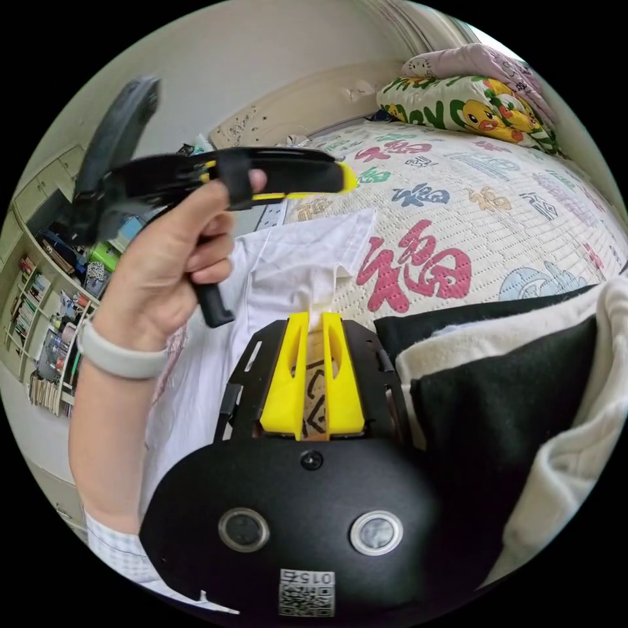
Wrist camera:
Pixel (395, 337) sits 14.1 centimetres from the camera.
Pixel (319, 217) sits 31.7 centimetres from the camera.
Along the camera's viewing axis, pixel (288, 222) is 36.5 centimetres out.
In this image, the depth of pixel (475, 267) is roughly 14.4 centimetres.
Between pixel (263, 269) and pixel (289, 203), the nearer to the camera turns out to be pixel (263, 269).
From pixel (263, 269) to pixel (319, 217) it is 14.9 centimetres.
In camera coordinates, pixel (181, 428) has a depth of 20.2 centimetres.
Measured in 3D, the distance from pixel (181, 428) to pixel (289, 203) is 52.1 centimetres.
